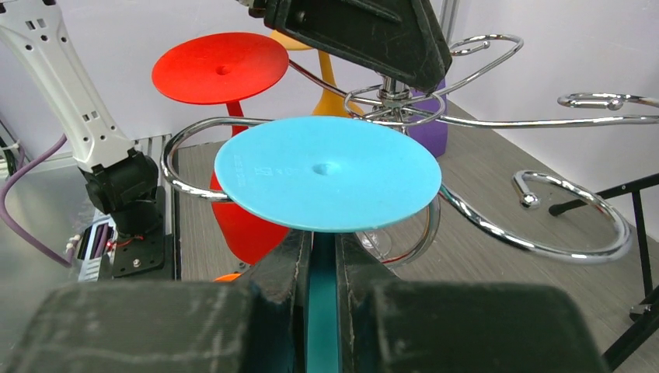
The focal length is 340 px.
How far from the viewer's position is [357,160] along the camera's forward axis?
0.118 metres

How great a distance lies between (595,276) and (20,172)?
0.764 meters

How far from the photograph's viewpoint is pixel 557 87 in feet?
2.106

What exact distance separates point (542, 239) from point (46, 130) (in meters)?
0.974

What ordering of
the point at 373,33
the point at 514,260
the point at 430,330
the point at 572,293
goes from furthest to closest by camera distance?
the point at 514,260
the point at 572,293
the point at 373,33
the point at 430,330

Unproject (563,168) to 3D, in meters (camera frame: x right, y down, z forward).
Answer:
(0.462, -0.039, 0.665)

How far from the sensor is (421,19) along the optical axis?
15.0 centimetres

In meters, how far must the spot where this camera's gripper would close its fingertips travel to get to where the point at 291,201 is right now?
0.055

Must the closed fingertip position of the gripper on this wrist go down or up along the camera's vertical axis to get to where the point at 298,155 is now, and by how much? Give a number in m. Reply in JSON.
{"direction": "up", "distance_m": 0.028}

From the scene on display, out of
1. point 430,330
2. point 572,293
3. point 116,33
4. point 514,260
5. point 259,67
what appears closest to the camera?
point 430,330

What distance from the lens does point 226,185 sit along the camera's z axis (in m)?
0.099

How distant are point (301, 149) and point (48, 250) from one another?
458 millimetres

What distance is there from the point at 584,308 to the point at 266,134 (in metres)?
0.506

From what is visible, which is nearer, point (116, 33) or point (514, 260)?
point (514, 260)

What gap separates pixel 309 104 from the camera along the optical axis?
0.884 metres

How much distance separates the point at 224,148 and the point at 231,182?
2.1cm

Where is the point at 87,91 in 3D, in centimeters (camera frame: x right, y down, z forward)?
(-29.8, -11.8, 40.6)

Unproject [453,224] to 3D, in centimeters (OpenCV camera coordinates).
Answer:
(20.4, 6.1, 56.1)

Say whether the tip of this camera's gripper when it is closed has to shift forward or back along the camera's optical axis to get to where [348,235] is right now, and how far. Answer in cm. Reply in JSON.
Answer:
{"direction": "back", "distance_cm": 3.1}

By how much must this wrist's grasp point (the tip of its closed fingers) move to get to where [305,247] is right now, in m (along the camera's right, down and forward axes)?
(-0.005, 0.001, -0.047)

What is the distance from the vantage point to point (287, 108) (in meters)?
0.867

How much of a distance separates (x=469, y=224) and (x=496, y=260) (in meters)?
0.076

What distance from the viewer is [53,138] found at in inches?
28.13

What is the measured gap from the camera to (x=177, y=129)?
0.804 metres

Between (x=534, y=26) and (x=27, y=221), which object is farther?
(x=534, y=26)

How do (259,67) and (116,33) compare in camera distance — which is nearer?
(259,67)

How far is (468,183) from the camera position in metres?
0.643
